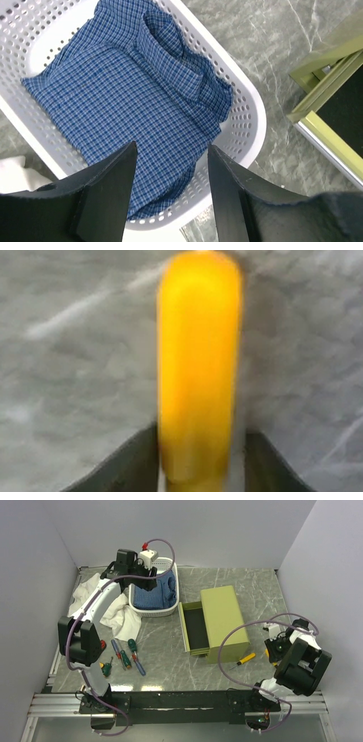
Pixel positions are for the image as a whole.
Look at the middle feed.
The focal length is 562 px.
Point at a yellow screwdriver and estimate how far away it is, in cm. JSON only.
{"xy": [198, 348], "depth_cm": 11.6}
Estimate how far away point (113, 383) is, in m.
0.142
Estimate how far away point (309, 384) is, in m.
0.139
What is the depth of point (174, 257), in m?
0.120
